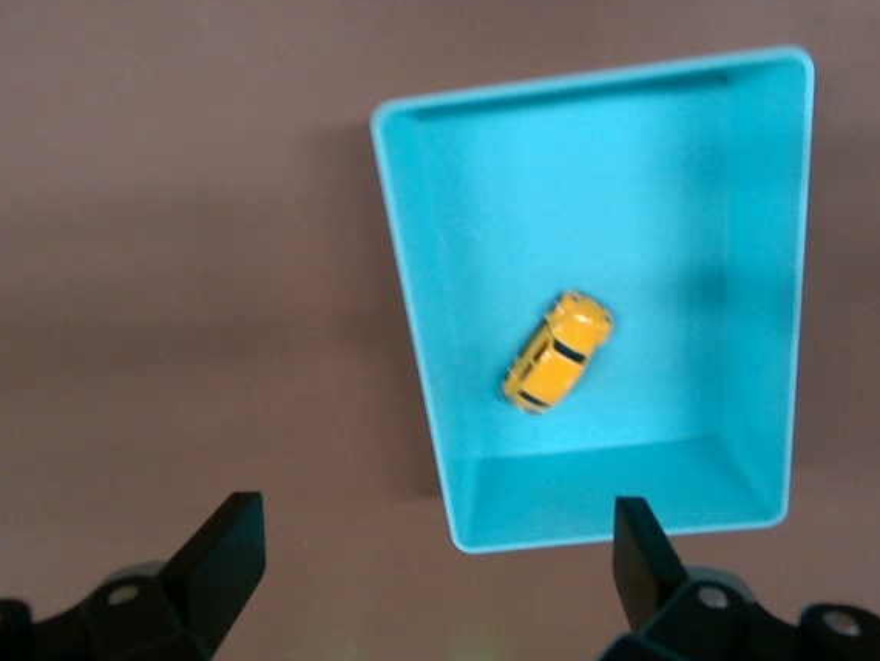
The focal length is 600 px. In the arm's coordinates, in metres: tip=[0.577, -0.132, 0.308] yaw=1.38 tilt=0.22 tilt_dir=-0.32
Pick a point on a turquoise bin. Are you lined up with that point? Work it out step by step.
Turquoise bin: pixel (643, 189)
Going straight down, the gripper lands at: (477, 235)
Offset right in the picture ≈ 0.125 m
Offset up in the picture ≈ 0.034 m
Picture right, in the arm's axes = (cos(yaw), sin(yaw)) = (cos(1.38), sin(1.38)) = (0.190, 0.982)
Picture up, in the arm's axes = (-sin(yaw), cos(yaw)) = (-0.982, 0.190)
Move = offset right · picture right + offset up · picture up = 0.125 · (0.190, 0.982) + 0.034 · (-0.982, 0.190) = (-0.010, 0.129) m
New position = tip + move = (0.577, -0.132) + (-0.010, 0.129) = (0.567, -0.003) m
Length of the move = √((-0.010)² + 0.129²) = 0.129 m
Lined up (within 0.02 m)? 0.129 ≥ 0.02, so no
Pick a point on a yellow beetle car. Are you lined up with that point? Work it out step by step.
Yellow beetle car: pixel (578, 325)
Going straight down, the gripper lands at: (477, 235)
Offset right in the picture ≈ 0.078 m
Offset up in the picture ≈ -0.064 m
Picture right, in the arm's axes = (cos(yaw), sin(yaw)) = (cos(1.38), sin(1.38)) = (0.190, 0.982)
Picture up, in the arm's axes = (-sin(yaw), cos(yaw)) = (-0.982, 0.190)
Move = offset right · picture right + offset up · picture up = 0.078 · (0.190, 0.982) + (-0.064) · (-0.982, 0.190) = (0.078, 0.064) m
New position = tip + move = (0.577, -0.132) + (0.078, 0.064) = (0.655, -0.068) m
Length of the move = √(0.078² + 0.064²) = 0.101 m
Lined up (within 0.02 m)? 0.101 ≥ 0.02, so no
